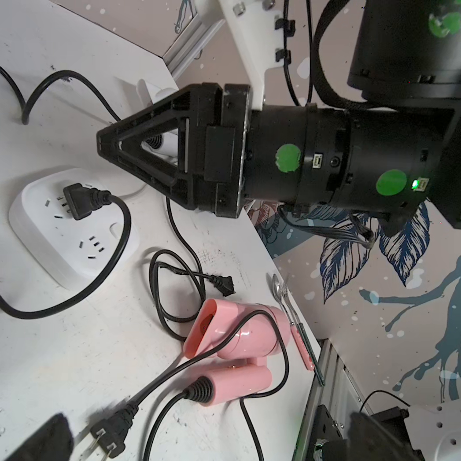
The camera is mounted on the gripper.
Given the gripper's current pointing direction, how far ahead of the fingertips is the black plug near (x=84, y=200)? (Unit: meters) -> 0.188 metres
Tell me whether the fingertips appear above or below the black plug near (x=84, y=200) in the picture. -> Below
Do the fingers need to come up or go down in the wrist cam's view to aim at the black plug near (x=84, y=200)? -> Up
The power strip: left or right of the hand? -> Left
